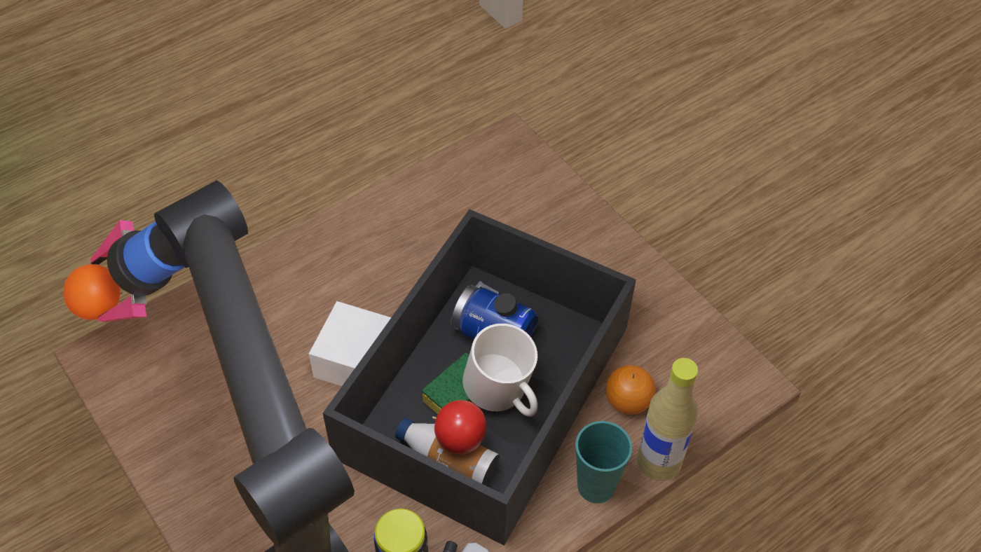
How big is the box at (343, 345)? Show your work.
Actual size ≈ 11.0 cm
Edges: (325, 380), (363, 310)
Apparent size = sqrt((363 - 325)^2 + (380 - 310)^2) = 80 px
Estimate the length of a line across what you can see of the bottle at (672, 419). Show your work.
Actual size ≈ 5.8 cm
Edges: (647, 413), (693, 424)
Apparent size = sqrt((693 - 647)^2 + (424 - 413)^2) = 47 px
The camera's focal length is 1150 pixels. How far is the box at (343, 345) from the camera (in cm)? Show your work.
Distance from the camera = focal length * actual size / apparent size = 1150 * 11.0 / 80 = 158.1 cm
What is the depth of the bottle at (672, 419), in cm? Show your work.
Distance from the camera = focal length * actual size / apparent size = 1150 * 5.8 / 47 = 141.9 cm
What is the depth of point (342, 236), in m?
1.76
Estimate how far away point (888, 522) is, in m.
2.38
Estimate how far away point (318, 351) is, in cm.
155.8
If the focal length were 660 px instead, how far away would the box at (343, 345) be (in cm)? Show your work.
Distance from the camera = focal length * actual size / apparent size = 660 * 11.0 / 80 = 90.8 cm
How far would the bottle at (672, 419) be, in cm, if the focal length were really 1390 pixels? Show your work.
Distance from the camera = focal length * actual size / apparent size = 1390 * 5.8 / 47 = 171.5 cm
